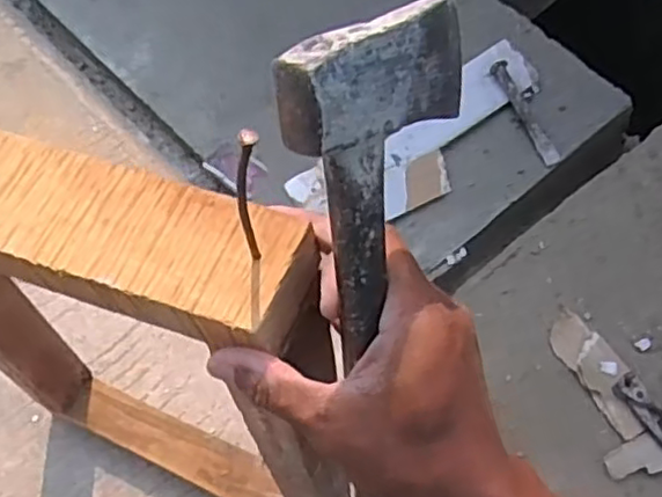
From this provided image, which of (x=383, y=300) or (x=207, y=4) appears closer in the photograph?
(x=383, y=300)

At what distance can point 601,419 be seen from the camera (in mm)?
834

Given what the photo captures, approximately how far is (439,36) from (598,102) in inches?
33.02

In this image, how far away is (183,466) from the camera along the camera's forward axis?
0.82 metres

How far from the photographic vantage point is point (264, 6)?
1220 mm

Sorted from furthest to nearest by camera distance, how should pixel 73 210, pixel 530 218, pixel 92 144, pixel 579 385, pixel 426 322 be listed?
pixel 92 144 > pixel 530 218 > pixel 579 385 > pixel 73 210 > pixel 426 322

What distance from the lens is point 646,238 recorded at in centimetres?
92.0

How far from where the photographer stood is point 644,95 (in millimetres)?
1419

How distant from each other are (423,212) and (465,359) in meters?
0.71

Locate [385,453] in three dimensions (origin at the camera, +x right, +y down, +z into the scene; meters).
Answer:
(0.022, 0.081, 0.285)

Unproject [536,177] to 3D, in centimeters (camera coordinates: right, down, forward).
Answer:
(28.0, -9.5, 99.5)

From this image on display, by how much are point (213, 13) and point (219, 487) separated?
0.76 metres

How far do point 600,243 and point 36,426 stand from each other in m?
0.73

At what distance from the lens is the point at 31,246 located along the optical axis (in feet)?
1.08

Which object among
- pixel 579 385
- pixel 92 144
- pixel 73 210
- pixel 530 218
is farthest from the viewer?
pixel 92 144

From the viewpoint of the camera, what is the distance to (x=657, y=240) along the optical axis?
3.019 feet

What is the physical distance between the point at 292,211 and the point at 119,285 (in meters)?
0.08

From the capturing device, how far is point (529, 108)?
1042 mm

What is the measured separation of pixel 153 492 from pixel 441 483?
25.20 inches

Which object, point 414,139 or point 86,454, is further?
point 414,139

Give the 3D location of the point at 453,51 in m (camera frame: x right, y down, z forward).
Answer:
(0.046, -0.073, 0.280)

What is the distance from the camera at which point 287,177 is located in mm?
1039
